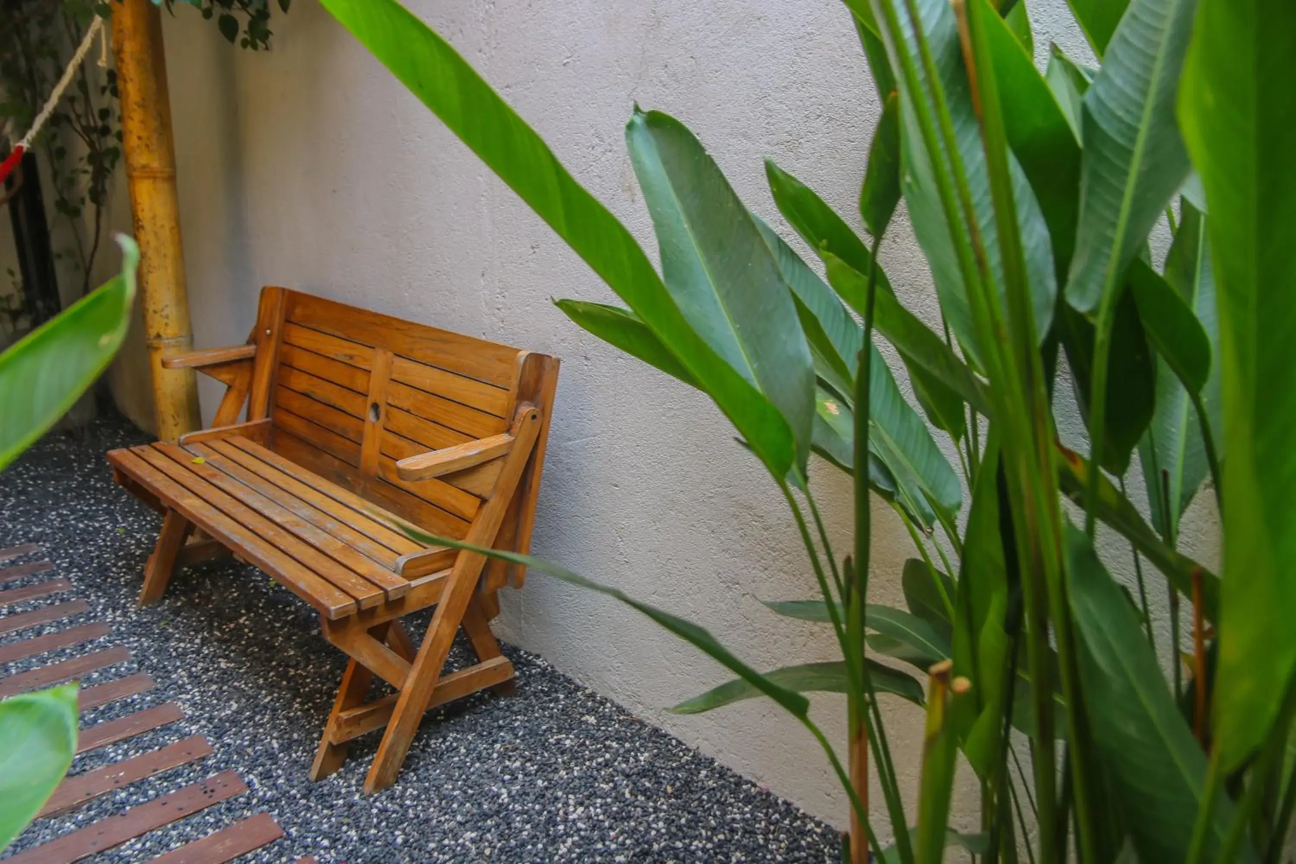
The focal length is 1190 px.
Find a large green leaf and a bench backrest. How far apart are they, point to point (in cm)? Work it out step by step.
Large green leaf: pixel (722, 268), depth ~ 175.4 cm
Bench backrest: pixel (393, 405), depth ~ 353.7 cm
Offset across the image ~ 87.9 cm
Depth offset = 353.7 - 175.4 = 178.3 cm
Total distance = sqrt(offset across the image**2 + depth offset**2) = sqrt(87.9**2 + 178.3**2) = 198.8 cm
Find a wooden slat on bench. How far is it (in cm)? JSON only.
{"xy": [301, 531], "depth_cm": 326.1}
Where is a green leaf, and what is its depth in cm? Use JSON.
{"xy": [627, 600], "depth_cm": 155.5}
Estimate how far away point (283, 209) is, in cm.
437.9
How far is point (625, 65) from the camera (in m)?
3.018
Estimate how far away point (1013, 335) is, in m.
1.510
